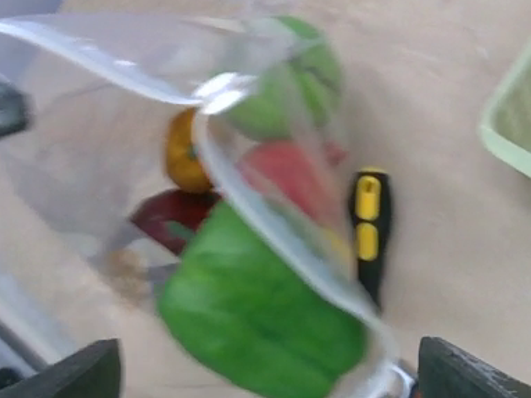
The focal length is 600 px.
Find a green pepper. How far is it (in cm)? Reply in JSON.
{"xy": [258, 327], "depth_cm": 22.1}
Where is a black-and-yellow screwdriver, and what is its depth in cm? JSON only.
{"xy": [373, 212], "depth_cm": 39.6}
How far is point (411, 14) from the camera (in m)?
0.444
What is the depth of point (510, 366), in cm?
36.5
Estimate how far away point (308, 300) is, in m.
0.226
